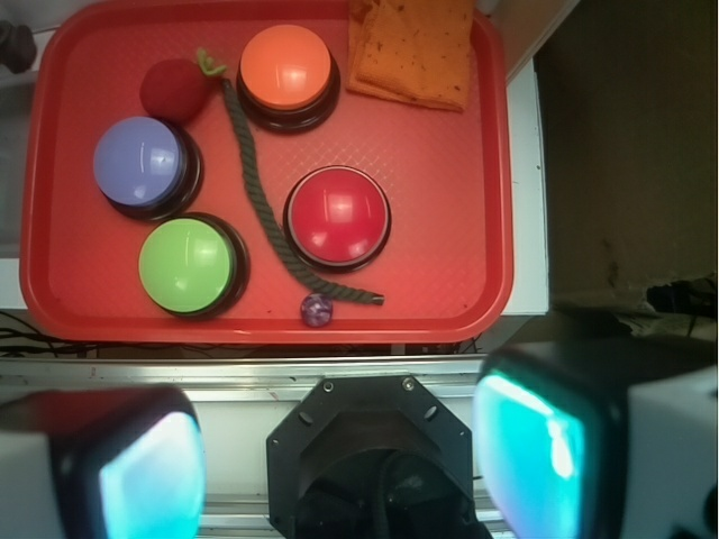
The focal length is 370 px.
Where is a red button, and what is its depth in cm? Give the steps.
Position in the image: (338, 215)
Opposite edges: (286, 214), (389, 221)
Apparent size = sqrt((389 - 286)^2 + (221 - 214)^2) = 103 px
Physical size ≈ 7.9 cm
Distance = focal length * physical size / apparent size = 370 * 7.9 / 103 = 28.4 cm
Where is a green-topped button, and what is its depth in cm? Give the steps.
Position in the image: (187, 264)
Opposite edges: (139, 265), (248, 265)
Apparent size = 248 - 139 = 109 px
Physical size ≈ 7.9 cm
Distance = focal length * physical size / apparent size = 370 * 7.9 / 109 = 26.8 cm
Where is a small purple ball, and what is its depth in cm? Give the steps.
Position in the image: (317, 309)
Opposite edges: (316, 294), (316, 327)
Apparent size = 327 - 294 = 33 px
Physical size ≈ 2.5 cm
Distance = focal length * physical size / apparent size = 370 * 2.5 / 33 = 28.0 cm
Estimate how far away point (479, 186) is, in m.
0.309
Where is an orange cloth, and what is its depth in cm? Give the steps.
Position in the image: (409, 51)
Opposite edges: (349, 52), (470, 55)
Apparent size = sqrt((470 - 349)^2 + (55 - 52)^2) = 121 px
Physical size ≈ 10.3 cm
Distance = focal length * physical size / apparent size = 370 * 10.3 / 121 = 31.5 cm
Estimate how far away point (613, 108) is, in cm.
28.3
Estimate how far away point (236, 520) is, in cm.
28.1
